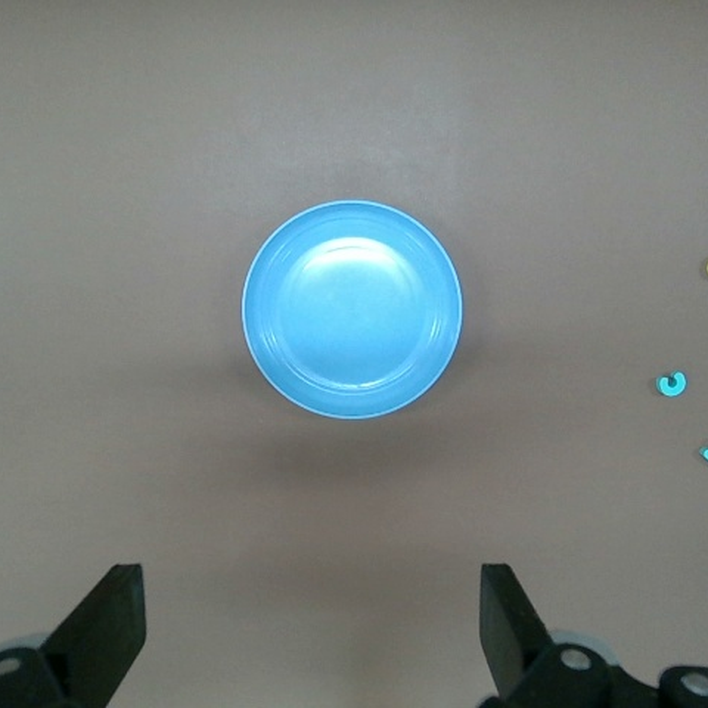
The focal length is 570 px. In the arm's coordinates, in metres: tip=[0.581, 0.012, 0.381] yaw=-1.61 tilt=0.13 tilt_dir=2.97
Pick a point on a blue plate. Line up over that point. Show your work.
Blue plate: at (354, 310)
Where the gripper would land: (345, 337)
Error right in the image ≈ 0.008 m
Error up in the image ≈ 0.025 m
Image right, in the arm's axes = (cos(yaw), sin(yaw)) = (cos(-1.61), sin(-1.61)) = (-0.039, -0.999)
Image up, in the arm's axes = (-sin(yaw), cos(yaw)) = (0.999, -0.039)
Move = error right * image right + error up * image up = 0.008 * (-0.039, -0.999) + 0.025 * (0.999, -0.039) = (0.025, -0.009) m
New position = tip + move = (0.581, 0.012) + (0.025, -0.009) = (0.606, 0.003) m
Distance to move = sqrt(0.025^2 + (-0.009)^2) = 0.027 m
Lined up before the move (within 0.02 m)? 0.027 >= 0.02, so no
